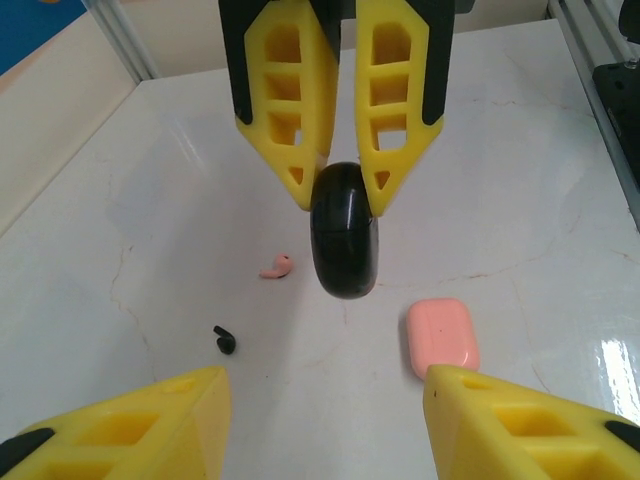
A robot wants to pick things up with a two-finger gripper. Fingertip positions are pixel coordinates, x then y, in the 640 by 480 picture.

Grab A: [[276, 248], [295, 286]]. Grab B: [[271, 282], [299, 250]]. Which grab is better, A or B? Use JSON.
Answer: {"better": "A", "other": "slips"}

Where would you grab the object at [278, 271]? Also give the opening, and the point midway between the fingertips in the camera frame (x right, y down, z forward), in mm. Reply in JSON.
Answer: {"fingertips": [[266, 251], [300, 286]], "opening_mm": 59, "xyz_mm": [-35, 26, 359]}

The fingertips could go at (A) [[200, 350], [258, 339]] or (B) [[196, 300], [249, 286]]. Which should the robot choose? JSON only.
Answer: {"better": "A", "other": "misses"}

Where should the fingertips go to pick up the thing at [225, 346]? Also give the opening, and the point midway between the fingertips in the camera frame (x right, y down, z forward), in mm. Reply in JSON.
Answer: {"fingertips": [[197, 370], [258, 320]], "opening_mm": 61, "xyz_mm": [-75, 87, 321]}

